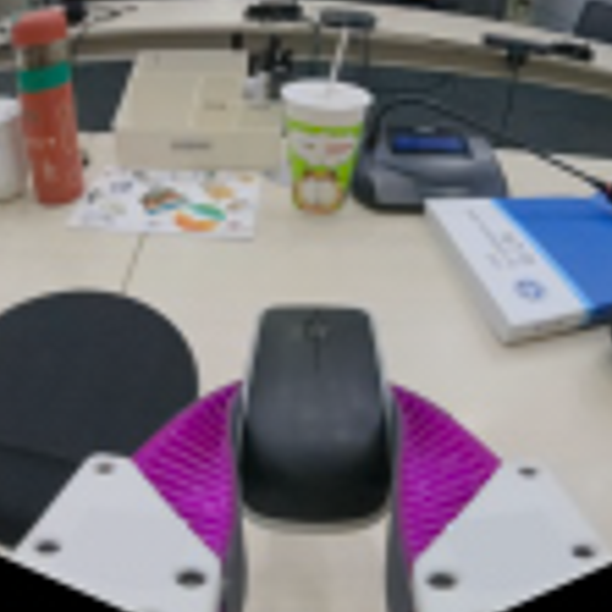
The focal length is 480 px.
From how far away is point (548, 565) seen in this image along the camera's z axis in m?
0.071

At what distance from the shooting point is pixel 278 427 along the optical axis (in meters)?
0.132

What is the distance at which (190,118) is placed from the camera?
0.576 m

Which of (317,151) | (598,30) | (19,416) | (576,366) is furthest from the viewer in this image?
(598,30)

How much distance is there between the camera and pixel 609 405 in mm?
336

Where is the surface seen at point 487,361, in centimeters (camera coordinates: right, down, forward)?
(14.8, 5.0, 37.8)

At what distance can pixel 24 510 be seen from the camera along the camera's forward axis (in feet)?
0.779

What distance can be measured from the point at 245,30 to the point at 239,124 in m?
1.047

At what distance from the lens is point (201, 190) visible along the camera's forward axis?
55.0cm

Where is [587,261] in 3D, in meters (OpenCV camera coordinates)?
(0.289, -0.033, 0.438)

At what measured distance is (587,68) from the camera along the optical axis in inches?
58.29

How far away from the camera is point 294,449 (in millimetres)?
128

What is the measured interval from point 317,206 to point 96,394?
300mm

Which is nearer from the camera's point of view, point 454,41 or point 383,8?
point 454,41

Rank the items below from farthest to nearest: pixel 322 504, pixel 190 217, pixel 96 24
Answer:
pixel 96 24, pixel 190 217, pixel 322 504

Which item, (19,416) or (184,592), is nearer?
(184,592)

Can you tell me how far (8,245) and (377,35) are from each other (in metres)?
1.420

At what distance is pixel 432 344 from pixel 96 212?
382 mm

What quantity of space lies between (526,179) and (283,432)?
0.650 meters

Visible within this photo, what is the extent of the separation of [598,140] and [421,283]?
273.9 centimetres

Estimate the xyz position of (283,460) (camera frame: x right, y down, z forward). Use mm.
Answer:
(-6, 43, 128)

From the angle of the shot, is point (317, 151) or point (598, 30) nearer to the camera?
point (317, 151)

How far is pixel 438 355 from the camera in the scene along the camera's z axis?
15.05 inches
